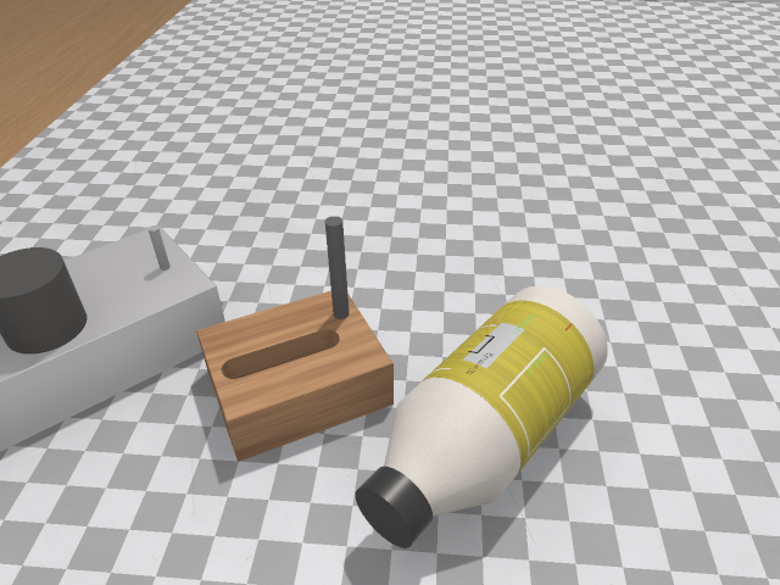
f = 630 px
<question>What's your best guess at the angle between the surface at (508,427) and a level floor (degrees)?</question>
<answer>46</answer>
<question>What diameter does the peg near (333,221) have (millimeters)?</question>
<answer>9</answer>
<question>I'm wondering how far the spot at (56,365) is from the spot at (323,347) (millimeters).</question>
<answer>131</answer>
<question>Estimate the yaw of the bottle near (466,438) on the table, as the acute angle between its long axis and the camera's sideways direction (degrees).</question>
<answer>50</answer>
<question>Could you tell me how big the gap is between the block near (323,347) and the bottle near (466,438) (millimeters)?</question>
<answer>21</answer>
